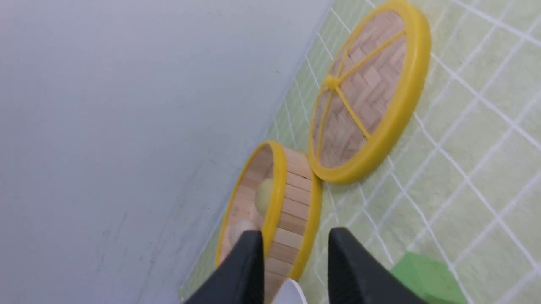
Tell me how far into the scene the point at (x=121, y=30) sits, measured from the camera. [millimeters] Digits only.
671
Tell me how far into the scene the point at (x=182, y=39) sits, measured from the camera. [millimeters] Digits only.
696
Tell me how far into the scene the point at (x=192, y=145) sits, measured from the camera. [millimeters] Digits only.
815
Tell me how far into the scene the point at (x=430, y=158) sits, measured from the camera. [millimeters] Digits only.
322
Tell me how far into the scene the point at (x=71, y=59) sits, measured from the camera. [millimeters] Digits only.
684
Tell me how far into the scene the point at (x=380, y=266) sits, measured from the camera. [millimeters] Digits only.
91
